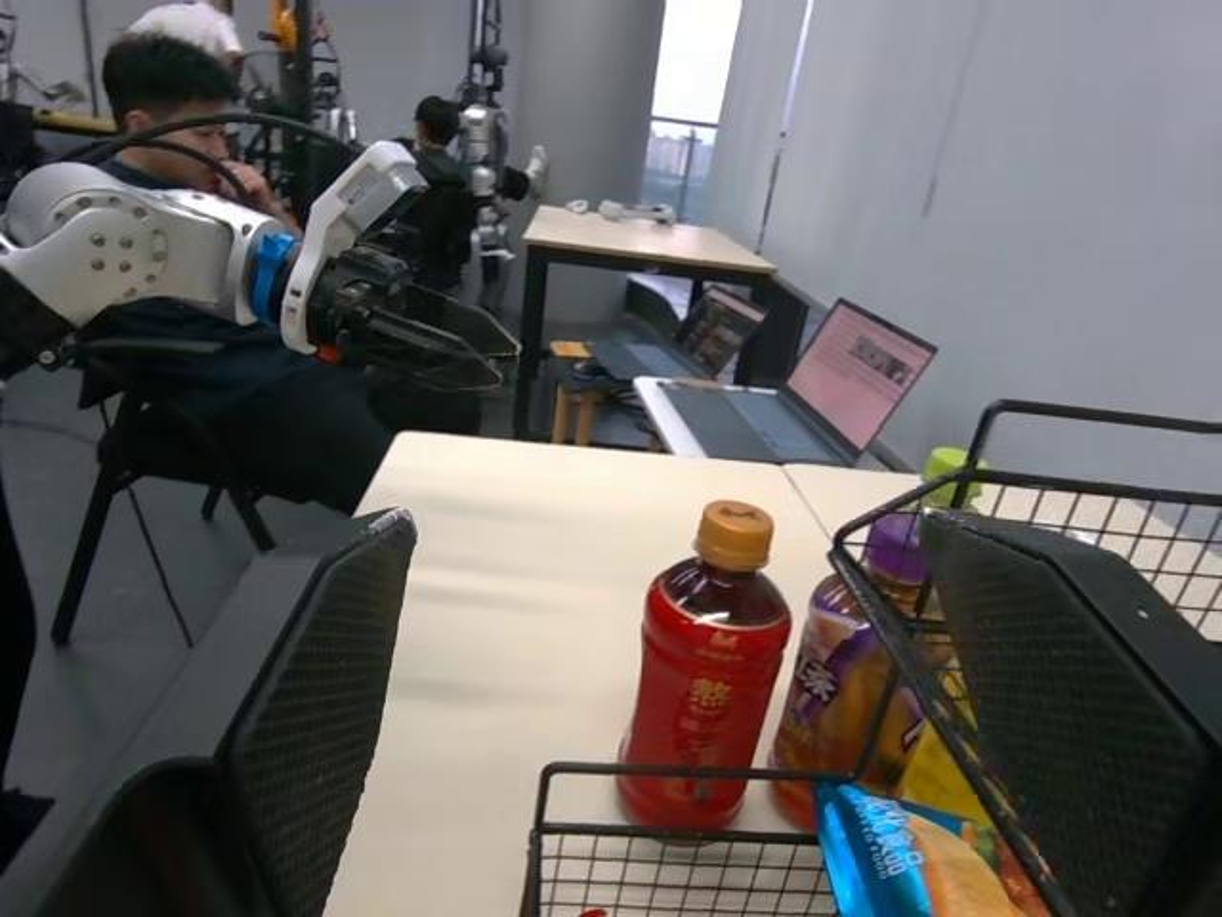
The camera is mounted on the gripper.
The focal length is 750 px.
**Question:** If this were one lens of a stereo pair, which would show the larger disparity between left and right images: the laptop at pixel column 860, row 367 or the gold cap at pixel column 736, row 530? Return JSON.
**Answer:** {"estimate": "the gold cap"}

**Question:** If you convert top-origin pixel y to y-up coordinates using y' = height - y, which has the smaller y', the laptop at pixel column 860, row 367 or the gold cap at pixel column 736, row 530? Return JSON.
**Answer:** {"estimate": "the gold cap"}

